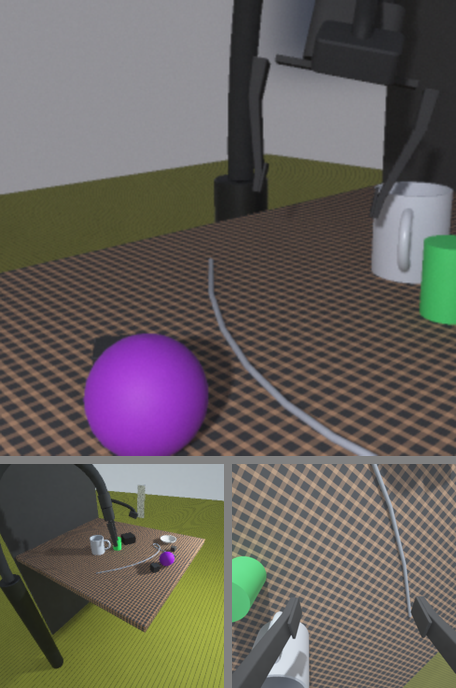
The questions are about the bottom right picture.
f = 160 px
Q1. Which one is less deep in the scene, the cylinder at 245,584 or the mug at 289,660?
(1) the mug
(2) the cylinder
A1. 2

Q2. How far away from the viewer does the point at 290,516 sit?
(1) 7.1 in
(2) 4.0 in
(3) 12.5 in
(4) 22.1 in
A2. 1

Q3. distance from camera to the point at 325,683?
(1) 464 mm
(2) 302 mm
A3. 2

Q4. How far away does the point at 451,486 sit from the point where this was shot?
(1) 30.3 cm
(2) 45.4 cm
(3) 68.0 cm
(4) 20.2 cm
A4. 4

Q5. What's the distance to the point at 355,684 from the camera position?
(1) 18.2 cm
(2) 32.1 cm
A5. 2

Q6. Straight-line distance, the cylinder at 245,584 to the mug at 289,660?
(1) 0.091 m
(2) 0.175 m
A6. 1

